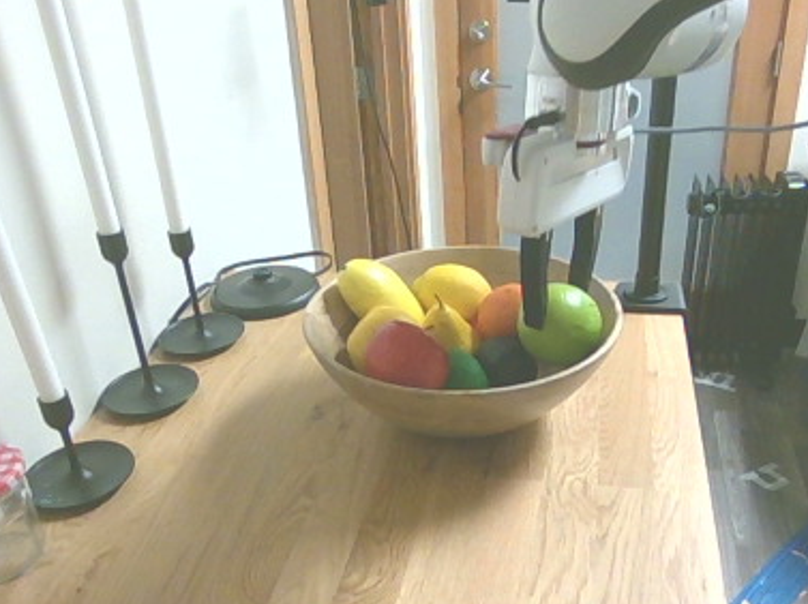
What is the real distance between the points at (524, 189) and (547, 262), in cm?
8.7
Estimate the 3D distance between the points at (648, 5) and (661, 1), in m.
0.009
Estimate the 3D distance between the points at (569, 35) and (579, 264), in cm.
29.4
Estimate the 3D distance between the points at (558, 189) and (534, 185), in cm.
4.2
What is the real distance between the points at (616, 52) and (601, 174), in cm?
22.2
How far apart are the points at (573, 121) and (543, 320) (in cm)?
17.8
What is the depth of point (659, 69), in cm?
60.3
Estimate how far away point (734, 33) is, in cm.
62.7
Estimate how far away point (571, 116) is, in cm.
70.0
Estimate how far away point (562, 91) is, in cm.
69.4
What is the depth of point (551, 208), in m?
0.711
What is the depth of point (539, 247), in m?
0.735
